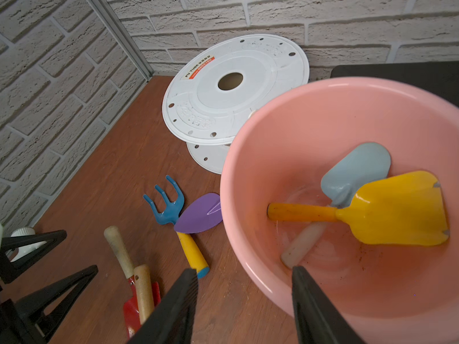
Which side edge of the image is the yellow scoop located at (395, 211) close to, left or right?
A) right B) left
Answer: A) right
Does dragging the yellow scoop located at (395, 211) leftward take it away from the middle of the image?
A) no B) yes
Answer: A) no
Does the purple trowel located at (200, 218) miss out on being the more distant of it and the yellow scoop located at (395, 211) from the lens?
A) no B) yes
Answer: A) no
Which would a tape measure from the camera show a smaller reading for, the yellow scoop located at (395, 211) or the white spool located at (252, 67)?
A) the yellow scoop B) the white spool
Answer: A) the yellow scoop
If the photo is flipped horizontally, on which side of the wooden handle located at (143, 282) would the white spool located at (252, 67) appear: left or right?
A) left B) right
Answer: A) left
